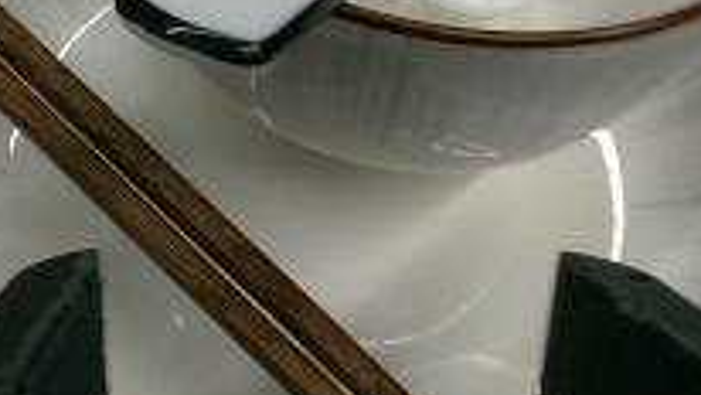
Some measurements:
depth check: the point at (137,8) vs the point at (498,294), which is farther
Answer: The point at (498,294)
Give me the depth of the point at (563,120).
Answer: 11.7 centimeters
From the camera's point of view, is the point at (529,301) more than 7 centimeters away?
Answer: Yes
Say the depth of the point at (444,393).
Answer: 14.2 centimeters
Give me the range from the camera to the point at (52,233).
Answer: 14.7 centimeters
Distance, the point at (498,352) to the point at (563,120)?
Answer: 5.2 centimeters
